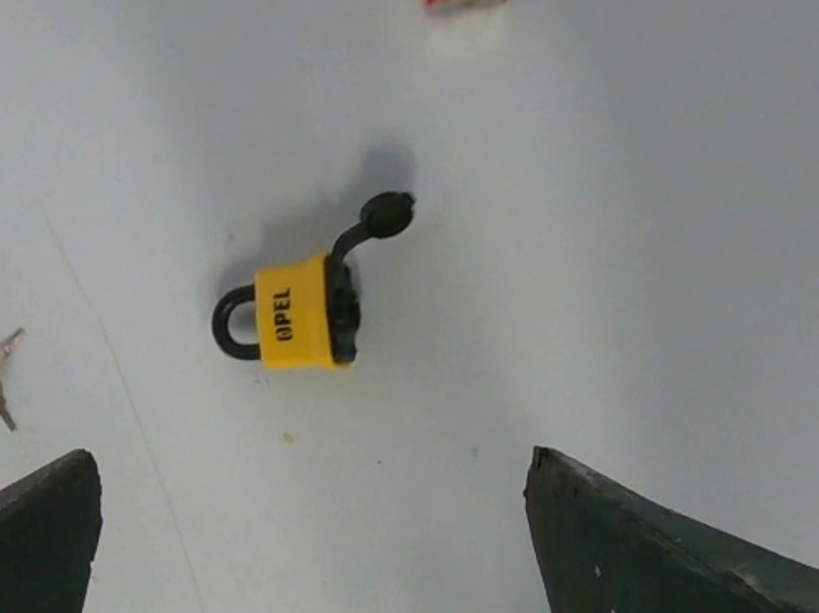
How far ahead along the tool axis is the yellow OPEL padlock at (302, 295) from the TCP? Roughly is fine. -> 14cm along the approach axis.
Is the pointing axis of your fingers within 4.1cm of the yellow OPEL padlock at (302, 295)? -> Nope
